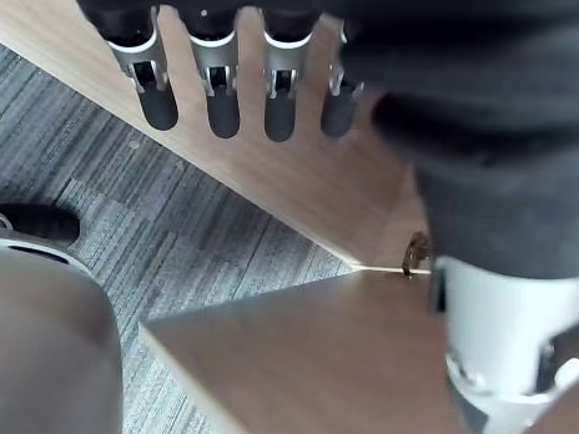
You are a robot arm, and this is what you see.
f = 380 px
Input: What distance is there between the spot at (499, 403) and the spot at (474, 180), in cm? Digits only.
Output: 5.0
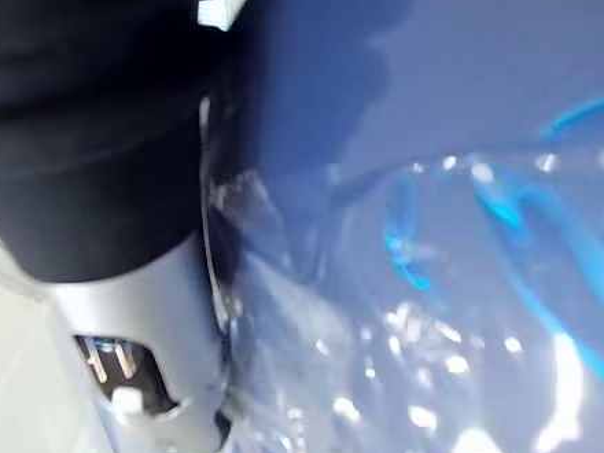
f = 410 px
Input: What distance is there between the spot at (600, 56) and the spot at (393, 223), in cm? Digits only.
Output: 5.4
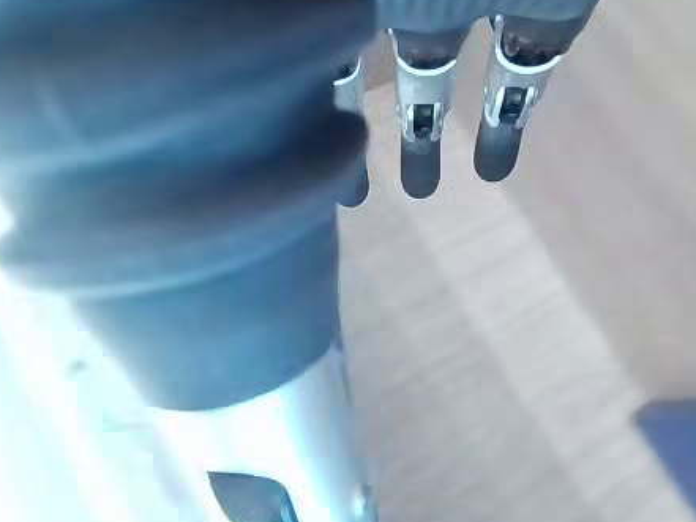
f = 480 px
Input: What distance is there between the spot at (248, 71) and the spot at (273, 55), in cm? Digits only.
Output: 0.4
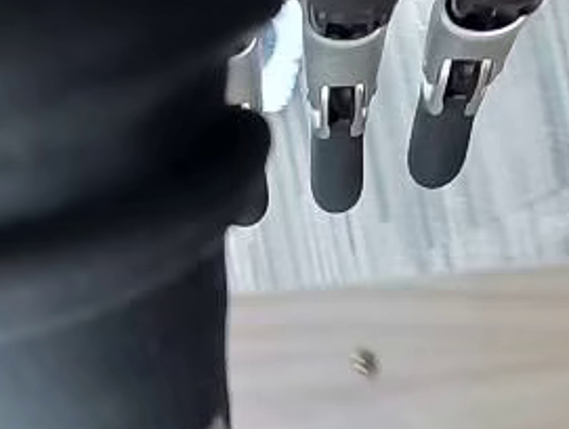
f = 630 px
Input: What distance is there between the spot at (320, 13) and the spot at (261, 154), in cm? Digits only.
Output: 9.7
